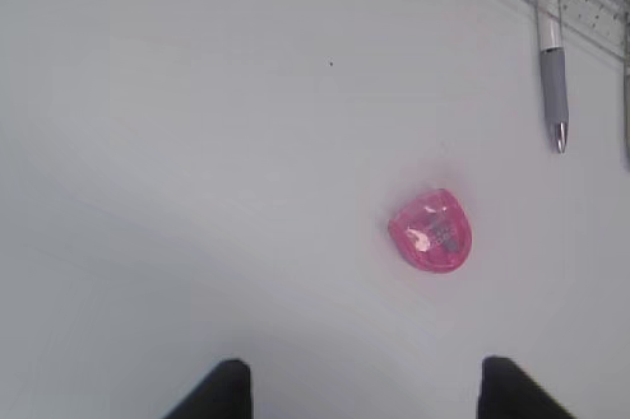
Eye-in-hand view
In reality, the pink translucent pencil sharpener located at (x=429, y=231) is 0.039 metres wide.
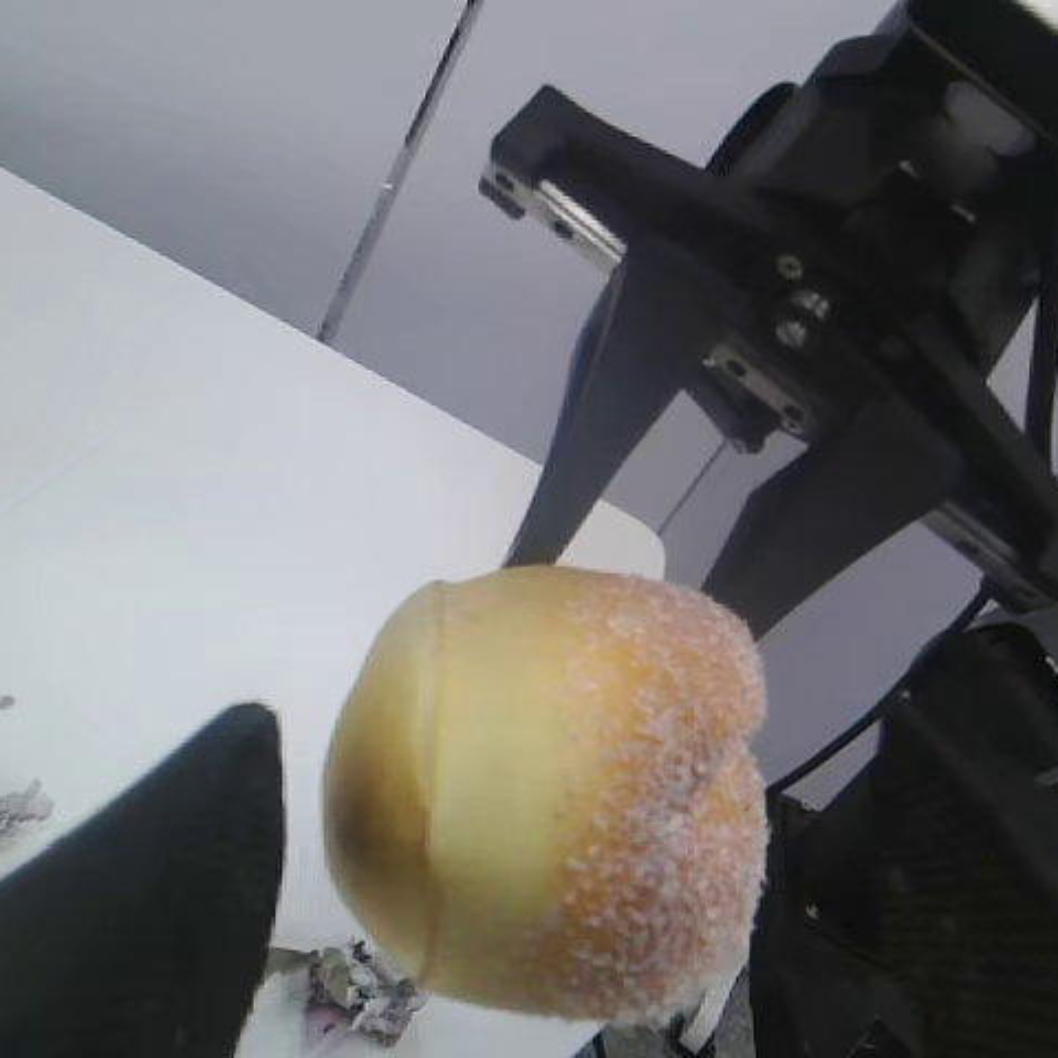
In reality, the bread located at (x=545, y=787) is 0.050 metres wide.
